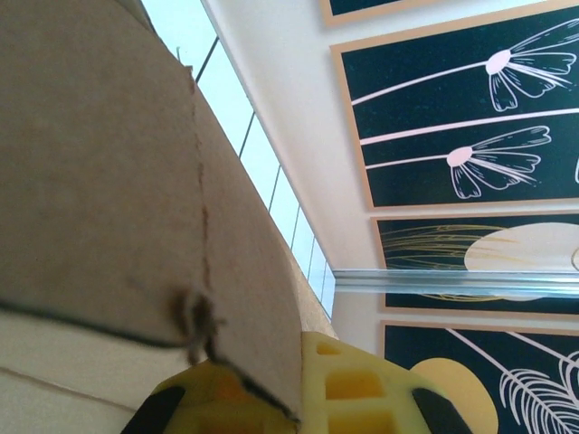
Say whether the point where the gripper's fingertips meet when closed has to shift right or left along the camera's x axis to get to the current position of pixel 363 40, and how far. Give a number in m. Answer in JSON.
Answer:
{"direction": "right", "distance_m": 0.081}

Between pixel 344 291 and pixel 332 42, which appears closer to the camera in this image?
pixel 332 42

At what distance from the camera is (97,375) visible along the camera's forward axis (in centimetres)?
20.8

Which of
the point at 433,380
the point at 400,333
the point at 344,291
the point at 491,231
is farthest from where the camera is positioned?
the point at 344,291

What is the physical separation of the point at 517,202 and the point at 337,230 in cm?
31.2

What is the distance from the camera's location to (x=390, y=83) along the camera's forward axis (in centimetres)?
43.0

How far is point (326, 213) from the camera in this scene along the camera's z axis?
26.83 inches

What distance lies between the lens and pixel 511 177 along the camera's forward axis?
0.528m

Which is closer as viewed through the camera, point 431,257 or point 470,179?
point 470,179

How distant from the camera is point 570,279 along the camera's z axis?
0.720 meters

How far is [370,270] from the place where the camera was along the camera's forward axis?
33.61 inches

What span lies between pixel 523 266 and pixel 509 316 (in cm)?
11.0

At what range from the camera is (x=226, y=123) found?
37.9cm

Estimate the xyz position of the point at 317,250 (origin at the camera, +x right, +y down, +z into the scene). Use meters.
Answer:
(0.056, 0.059, 0.687)

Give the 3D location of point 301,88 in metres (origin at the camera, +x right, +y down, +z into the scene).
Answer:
(0.018, -0.165, 0.451)

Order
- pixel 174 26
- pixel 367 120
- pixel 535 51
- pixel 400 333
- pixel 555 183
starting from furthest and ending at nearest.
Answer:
pixel 400 333 → pixel 555 183 → pixel 367 120 → pixel 535 51 → pixel 174 26

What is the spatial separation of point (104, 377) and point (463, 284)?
76.2 centimetres

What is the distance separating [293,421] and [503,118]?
49.7cm

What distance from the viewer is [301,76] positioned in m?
0.437

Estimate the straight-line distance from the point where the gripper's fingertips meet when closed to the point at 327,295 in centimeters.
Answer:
68.3

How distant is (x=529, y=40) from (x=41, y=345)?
48.3 centimetres

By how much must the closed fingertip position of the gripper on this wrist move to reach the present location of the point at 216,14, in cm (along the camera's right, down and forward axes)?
(-7.6, -24.7, 27.7)

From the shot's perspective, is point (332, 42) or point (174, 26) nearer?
point (174, 26)

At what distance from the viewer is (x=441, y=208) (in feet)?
2.018

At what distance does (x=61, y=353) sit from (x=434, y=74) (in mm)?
437

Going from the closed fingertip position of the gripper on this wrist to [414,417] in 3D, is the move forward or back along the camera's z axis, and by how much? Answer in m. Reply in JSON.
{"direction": "back", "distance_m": 0.037}

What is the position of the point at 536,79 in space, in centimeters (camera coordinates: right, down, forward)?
(27.7, -15.6, 39.5)
